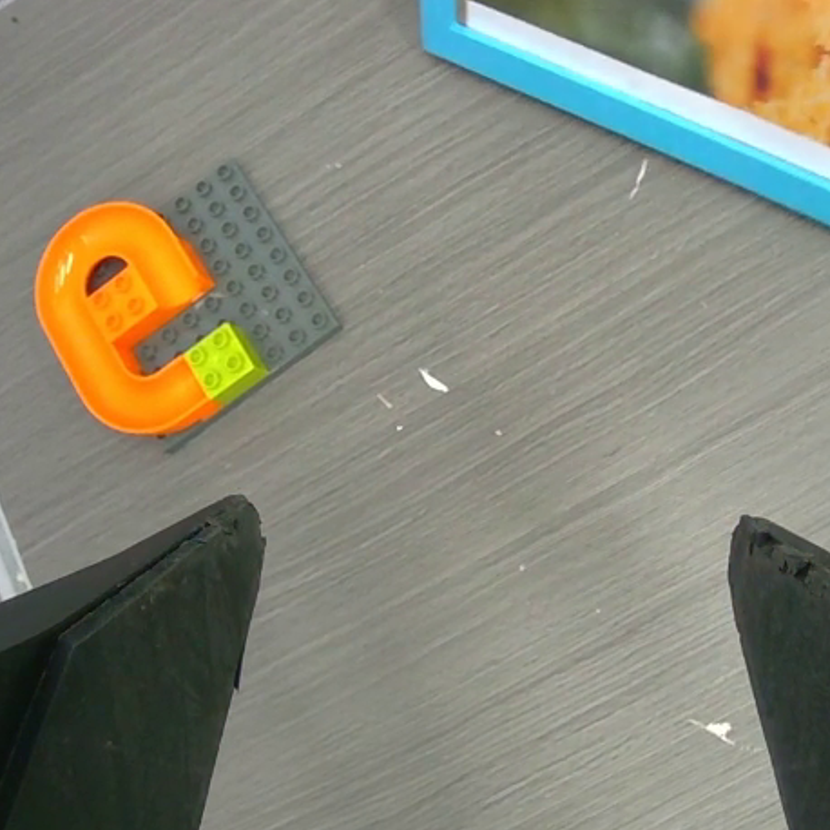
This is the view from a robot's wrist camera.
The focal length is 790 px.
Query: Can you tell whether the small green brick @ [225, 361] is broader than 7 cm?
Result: nope
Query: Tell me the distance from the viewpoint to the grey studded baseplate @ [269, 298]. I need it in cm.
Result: 45 cm
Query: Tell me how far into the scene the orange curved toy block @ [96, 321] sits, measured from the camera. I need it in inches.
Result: 17 in
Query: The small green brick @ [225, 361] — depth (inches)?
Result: 17 in
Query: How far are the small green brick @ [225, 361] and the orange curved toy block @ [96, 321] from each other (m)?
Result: 0.09 m
